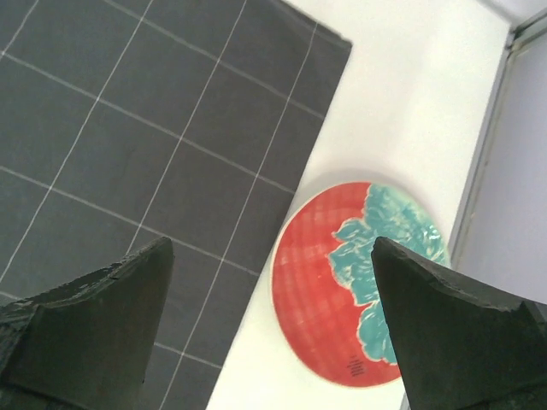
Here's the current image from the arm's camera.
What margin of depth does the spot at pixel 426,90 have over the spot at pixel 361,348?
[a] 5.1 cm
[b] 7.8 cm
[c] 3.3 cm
[b] 7.8 cm
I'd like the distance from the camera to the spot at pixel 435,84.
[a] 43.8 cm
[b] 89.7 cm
[a] 43.8 cm
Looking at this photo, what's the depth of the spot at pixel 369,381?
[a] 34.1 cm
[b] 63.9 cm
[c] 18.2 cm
[a] 34.1 cm
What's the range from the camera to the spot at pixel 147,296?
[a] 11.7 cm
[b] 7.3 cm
[a] 11.7 cm
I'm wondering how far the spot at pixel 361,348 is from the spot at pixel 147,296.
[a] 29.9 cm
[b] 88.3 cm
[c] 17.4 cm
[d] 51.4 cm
[a] 29.9 cm
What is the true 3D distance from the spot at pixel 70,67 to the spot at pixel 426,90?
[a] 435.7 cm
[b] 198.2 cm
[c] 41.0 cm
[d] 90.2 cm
[c] 41.0 cm
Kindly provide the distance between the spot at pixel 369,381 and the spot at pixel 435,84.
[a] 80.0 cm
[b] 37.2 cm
[b] 37.2 cm
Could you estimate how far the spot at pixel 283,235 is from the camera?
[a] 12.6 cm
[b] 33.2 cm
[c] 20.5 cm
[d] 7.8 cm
[b] 33.2 cm
